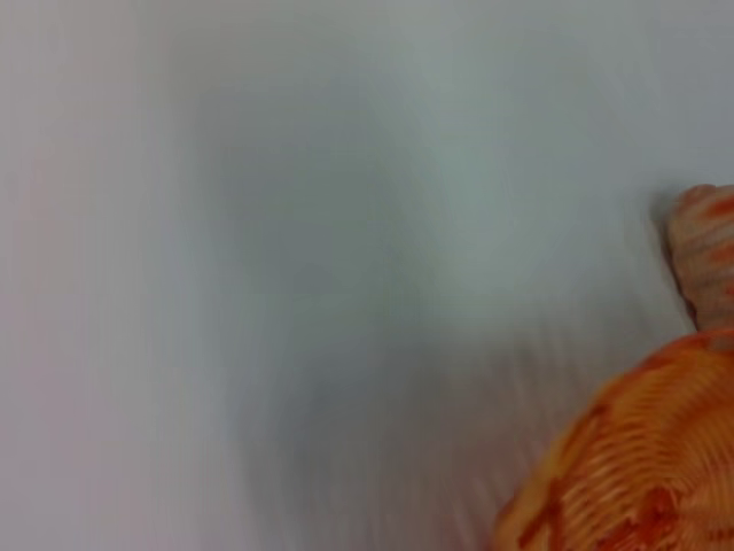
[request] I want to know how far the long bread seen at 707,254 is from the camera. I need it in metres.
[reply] About 0.31 m
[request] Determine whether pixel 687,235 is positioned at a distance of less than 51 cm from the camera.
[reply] Yes
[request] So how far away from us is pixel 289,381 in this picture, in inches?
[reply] About 8 in
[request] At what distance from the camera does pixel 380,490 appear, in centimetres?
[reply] About 22 cm
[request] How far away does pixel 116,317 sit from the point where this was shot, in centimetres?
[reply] About 19 cm
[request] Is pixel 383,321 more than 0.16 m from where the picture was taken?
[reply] Yes
